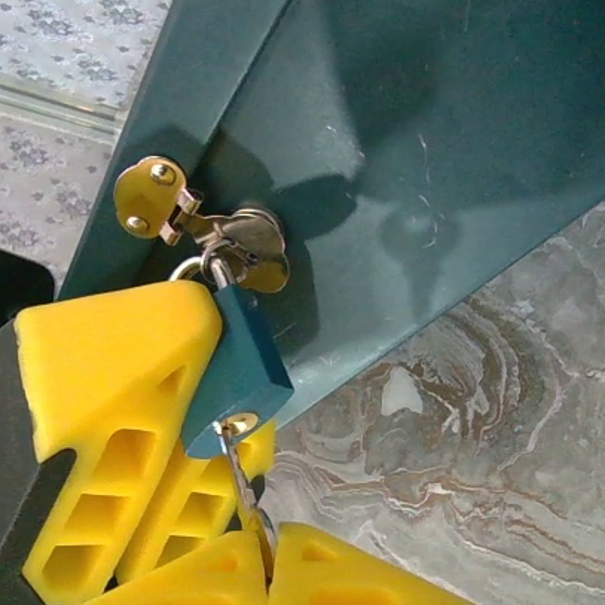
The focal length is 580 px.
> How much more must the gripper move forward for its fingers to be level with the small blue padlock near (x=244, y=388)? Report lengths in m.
That'd be 0.019 m.
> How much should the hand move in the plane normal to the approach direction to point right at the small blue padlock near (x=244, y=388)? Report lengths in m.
Go 0.004 m left and 0.021 m up.
